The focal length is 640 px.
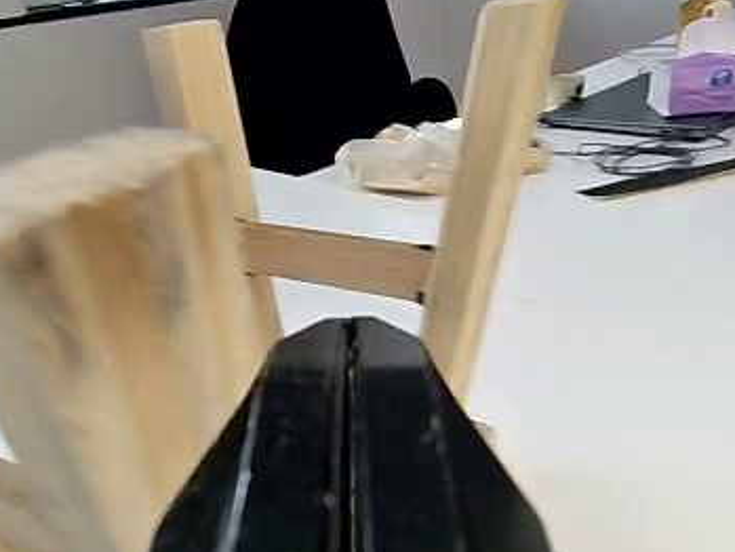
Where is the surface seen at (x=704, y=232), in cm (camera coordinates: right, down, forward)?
(29.9, -3.8, 56.9)

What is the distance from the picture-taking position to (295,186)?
820 millimetres

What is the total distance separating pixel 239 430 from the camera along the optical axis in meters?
0.070

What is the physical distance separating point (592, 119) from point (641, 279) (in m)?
0.464

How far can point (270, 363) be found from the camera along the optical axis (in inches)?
3.15

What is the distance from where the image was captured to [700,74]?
2.663 ft

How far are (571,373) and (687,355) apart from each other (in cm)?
7.7

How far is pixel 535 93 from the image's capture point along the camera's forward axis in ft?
0.540

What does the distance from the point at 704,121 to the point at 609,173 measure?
0.204 m

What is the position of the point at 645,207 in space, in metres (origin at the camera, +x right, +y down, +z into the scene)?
(0.274, -0.067, 0.633)

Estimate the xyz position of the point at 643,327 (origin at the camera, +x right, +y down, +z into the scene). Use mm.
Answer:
(191, 36, 443)

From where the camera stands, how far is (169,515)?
65mm

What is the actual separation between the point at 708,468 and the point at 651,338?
12.3cm

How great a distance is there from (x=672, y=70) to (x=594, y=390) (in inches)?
23.80

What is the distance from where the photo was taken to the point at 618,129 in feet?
2.816

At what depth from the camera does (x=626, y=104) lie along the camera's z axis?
37.56 inches

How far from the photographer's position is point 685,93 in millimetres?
820
